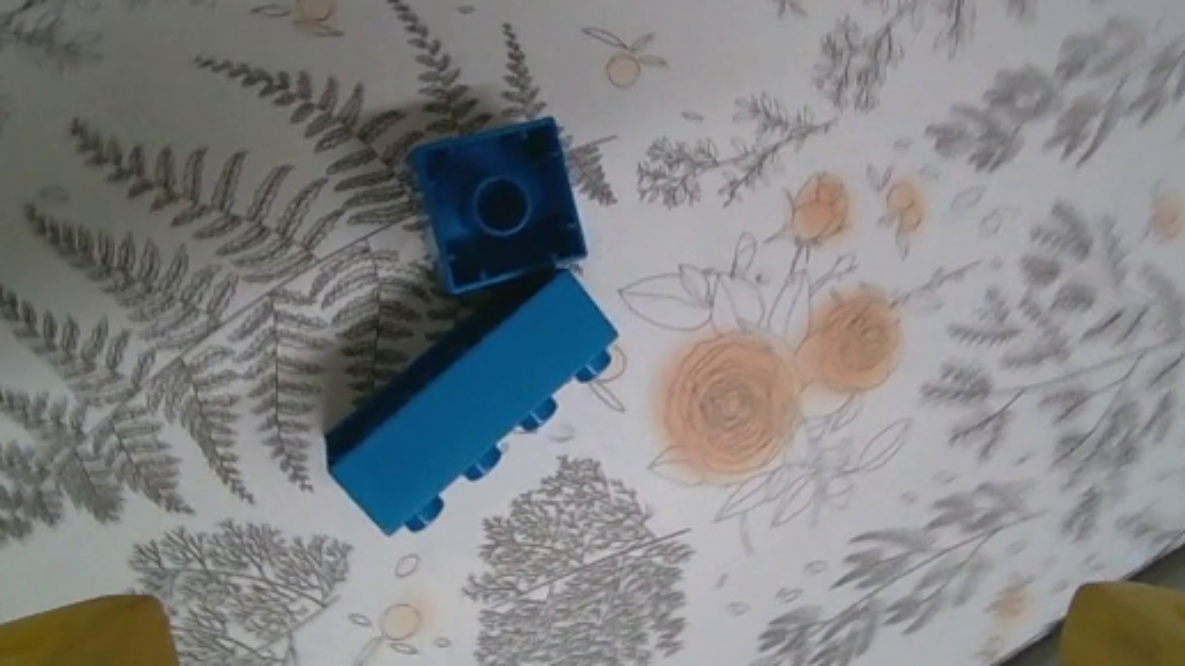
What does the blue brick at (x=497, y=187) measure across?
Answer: 3.2 centimeters.
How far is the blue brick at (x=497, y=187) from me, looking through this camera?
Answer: 19.3 centimeters.
